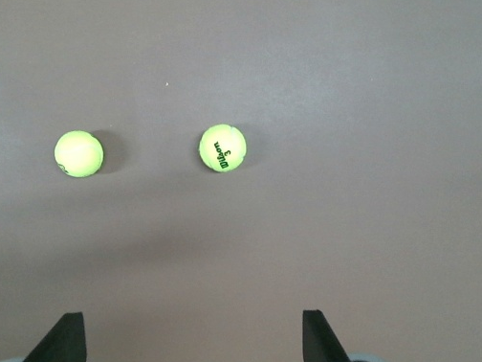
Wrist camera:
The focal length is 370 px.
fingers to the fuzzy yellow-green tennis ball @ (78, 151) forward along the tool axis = 0.364 metres
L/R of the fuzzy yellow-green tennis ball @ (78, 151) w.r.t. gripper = Left
